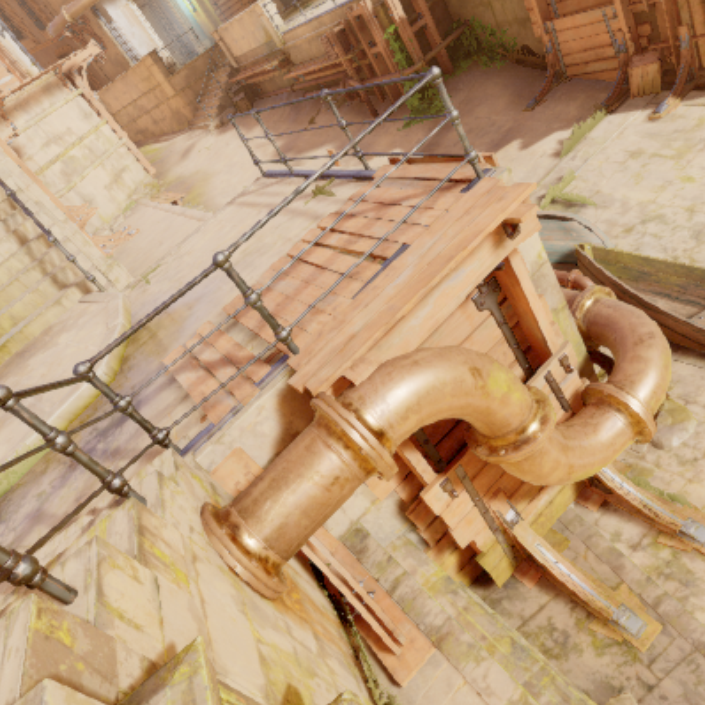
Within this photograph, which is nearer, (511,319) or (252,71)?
(511,319)

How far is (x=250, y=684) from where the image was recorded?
2521 mm

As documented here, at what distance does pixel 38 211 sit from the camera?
9.97 meters

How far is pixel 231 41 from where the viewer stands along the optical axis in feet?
74.0

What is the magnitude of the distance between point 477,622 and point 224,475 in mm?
2238

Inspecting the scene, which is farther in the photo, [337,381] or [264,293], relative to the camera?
[264,293]

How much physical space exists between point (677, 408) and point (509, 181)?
10.7 feet

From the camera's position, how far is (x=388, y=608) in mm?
4201

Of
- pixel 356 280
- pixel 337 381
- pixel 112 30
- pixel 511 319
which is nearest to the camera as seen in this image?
pixel 337 381

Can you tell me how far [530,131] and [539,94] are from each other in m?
1.34

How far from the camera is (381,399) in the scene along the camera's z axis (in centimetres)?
360

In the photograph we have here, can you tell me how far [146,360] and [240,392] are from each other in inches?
84.1

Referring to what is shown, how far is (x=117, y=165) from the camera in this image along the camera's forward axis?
74.8 feet

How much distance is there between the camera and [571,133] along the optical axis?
1209 cm

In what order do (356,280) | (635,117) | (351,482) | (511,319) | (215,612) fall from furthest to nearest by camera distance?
(635,117)
(511,319)
(356,280)
(351,482)
(215,612)

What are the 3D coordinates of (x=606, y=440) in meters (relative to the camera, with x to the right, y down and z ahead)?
(2.25, 0.78, 4.91)

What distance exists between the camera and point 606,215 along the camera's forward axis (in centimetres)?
1000

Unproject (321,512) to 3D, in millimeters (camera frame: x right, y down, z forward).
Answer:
(-186, 993, 3498)

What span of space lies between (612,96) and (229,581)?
1273 centimetres

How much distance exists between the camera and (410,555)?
507cm

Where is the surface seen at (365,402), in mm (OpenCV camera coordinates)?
(89, 323, 3591)

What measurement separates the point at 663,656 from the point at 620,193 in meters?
8.12

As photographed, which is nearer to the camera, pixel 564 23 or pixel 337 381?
pixel 337 381
